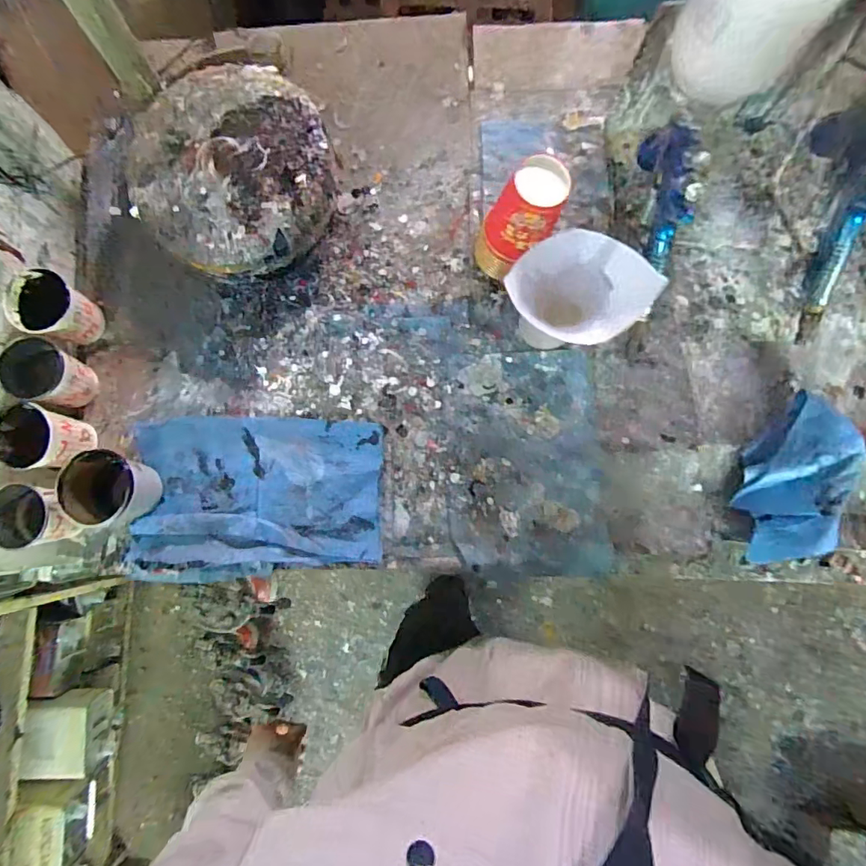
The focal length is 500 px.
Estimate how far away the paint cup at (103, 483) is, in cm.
53.5
